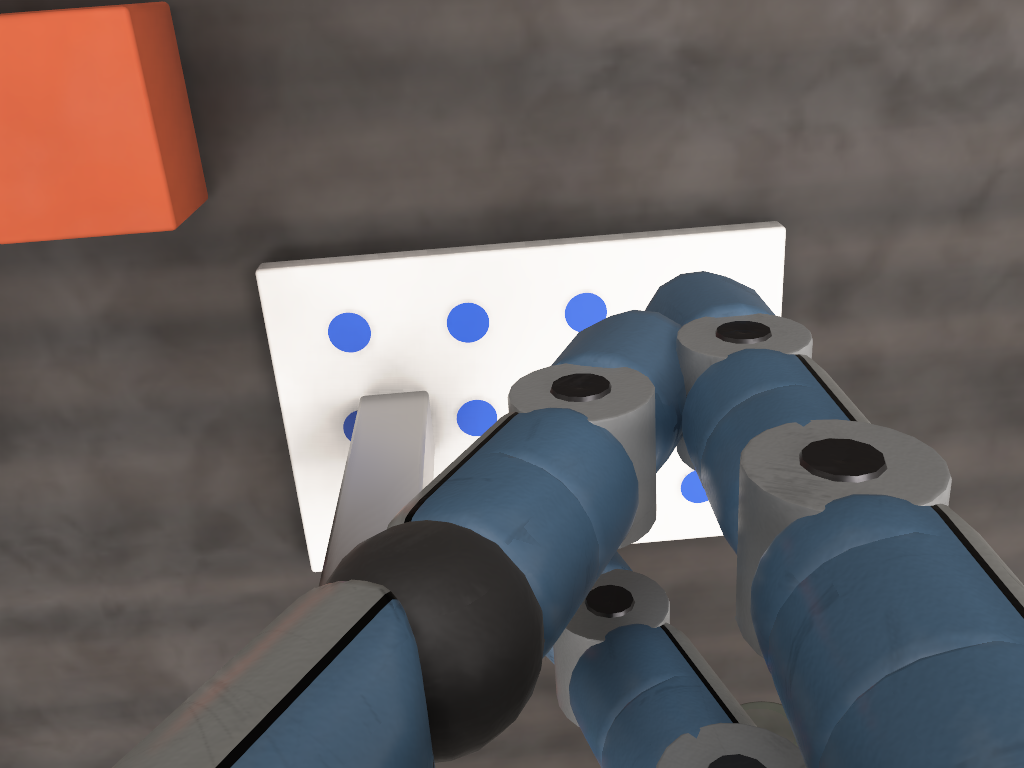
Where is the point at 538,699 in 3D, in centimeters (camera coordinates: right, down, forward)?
(1.4, 16.8, 49.4)

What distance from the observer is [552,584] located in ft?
0.258

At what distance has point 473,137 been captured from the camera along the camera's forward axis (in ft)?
1.225

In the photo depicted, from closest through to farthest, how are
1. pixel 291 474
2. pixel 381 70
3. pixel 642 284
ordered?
1. pixel 381 70
2. pixel 642 284
3. pixel 291 474

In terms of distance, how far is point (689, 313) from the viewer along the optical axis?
12.2 cm

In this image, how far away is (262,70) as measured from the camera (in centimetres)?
35.9

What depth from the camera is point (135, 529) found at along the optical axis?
1.438 ft

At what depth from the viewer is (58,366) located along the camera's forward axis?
403mm

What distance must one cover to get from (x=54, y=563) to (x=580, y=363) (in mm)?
414

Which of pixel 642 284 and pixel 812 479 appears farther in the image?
pixel 642 284

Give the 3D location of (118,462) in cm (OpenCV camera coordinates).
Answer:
(-18.0, 3.6, 42.4)

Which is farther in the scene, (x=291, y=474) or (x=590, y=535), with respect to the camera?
(x=291, y=474)

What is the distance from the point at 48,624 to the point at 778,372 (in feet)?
1.497

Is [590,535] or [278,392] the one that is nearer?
[590,535]

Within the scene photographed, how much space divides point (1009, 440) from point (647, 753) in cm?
40.9

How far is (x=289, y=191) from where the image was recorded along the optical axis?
0.378m

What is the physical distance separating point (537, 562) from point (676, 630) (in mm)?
50

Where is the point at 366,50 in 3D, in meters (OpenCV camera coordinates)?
(-0.056, -0.129, 0.358)

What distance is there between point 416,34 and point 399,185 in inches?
2.31

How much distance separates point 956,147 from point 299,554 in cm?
34.6

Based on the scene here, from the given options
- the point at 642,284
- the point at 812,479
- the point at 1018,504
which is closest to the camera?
the point at 812,479

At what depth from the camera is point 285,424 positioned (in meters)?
0.408

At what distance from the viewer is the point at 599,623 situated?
0.122 meters
